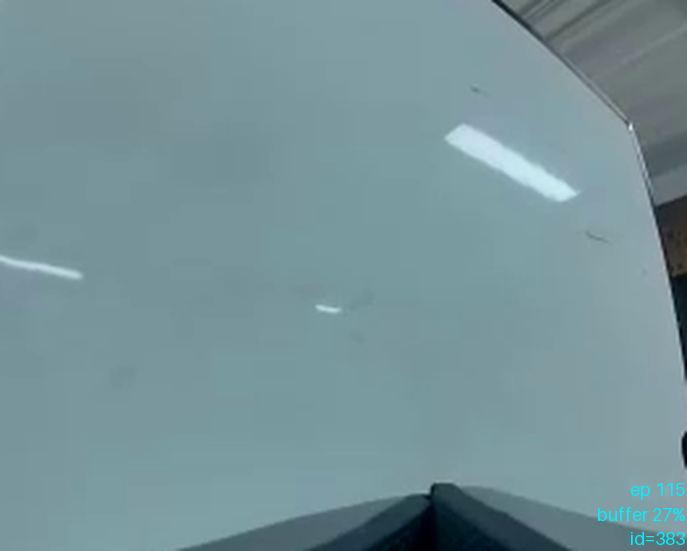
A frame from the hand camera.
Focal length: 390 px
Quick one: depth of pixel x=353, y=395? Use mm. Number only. 231
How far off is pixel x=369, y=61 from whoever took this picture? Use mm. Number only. 324
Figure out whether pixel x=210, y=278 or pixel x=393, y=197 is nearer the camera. pixel x=210, y=278
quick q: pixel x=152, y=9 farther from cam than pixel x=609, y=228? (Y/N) N.
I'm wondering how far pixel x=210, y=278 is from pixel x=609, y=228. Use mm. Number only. 531
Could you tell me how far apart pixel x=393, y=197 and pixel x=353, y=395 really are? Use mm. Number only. 148
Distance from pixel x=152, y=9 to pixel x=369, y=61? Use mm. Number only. 175
